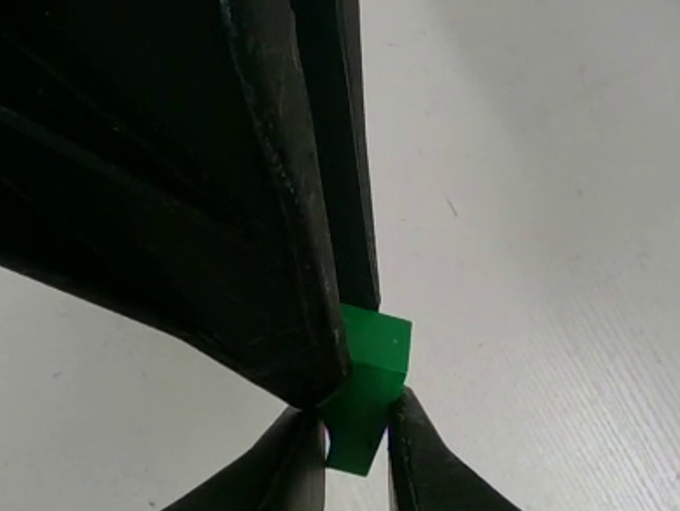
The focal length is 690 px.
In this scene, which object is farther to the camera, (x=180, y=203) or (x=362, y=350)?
(x=362, y=350)

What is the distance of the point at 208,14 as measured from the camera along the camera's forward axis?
0.276 ft

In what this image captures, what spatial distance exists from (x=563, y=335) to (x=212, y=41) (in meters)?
0.288

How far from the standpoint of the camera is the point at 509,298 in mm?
343

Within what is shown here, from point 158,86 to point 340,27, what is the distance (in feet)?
0.129

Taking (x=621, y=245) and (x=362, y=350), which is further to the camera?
(x=621, y=245)

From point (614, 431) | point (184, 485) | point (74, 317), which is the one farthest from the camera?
point (74, 317)

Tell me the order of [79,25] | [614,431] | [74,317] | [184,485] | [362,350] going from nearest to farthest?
1. [79,25]
2. [362,350]
3. [614,431]
4. [184,485]
5. [74,317]

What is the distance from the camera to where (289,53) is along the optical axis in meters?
0.092

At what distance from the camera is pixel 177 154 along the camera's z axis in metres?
0.097

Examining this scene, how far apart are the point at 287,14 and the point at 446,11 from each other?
1.013ft

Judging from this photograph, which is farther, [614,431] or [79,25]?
[614,431]

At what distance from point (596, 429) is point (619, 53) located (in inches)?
7.63

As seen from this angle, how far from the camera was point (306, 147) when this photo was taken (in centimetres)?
10.0

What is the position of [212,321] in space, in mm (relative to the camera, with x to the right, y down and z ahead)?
(-21, 11, 116)

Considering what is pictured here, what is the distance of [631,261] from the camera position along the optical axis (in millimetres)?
339

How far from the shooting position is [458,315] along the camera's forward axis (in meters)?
0.345

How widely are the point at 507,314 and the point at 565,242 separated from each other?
1.84 inches

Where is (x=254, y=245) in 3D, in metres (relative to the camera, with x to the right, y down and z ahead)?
(-0.013, -0.001, 0.104)

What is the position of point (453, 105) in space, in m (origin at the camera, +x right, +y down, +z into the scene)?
(0.060, -0.078, 0.366)

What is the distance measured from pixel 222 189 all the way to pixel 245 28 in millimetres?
24

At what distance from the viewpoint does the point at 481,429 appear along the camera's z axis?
1.092ft

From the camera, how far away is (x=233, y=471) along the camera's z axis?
9.8 cm
